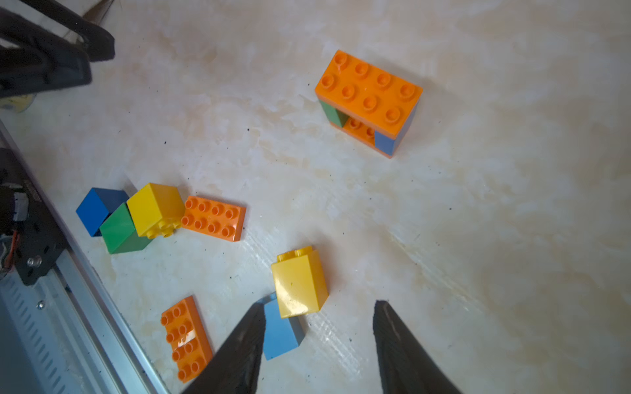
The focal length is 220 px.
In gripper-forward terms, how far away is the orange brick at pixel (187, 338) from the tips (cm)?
6.6 centimetres.
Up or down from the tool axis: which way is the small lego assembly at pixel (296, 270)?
Down.
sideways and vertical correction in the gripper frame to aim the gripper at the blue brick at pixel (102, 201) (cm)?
Left: 22.9 centimetres; down: 2.6 centimetres.
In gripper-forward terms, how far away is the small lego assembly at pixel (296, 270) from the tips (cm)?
6.5 centimetres.
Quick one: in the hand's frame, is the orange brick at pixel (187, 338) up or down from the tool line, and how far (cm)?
Down: 12.6 centimetres.
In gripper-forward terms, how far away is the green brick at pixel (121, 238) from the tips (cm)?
11.1 centimetres.
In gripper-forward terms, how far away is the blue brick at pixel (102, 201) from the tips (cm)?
13.8 centimetres.
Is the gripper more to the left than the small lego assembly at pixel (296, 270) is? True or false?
False.
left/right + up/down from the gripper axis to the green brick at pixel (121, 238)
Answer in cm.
Left: 19.5 centimetres; down: 5.0 centimetres.
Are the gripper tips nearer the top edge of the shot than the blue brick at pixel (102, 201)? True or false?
False.
